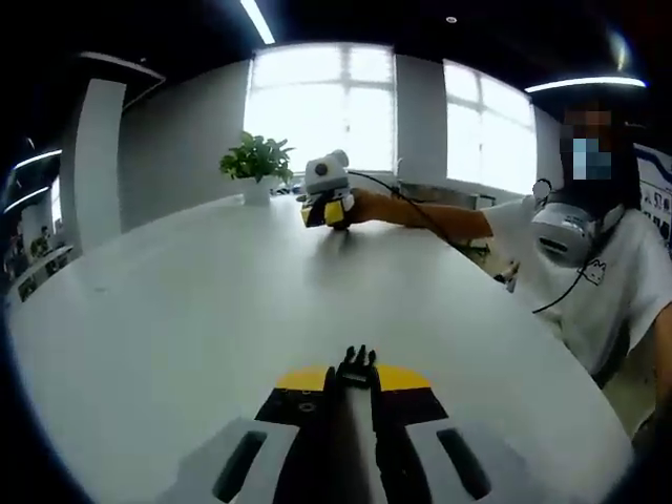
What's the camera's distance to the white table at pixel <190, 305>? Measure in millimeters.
180

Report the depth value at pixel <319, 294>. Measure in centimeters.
21.2

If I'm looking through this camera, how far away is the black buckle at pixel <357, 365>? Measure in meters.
0.120

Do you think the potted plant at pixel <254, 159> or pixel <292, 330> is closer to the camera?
pixel <292, 330>

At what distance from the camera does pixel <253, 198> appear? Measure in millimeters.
931

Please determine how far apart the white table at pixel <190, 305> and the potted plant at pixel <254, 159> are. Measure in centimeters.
90.6

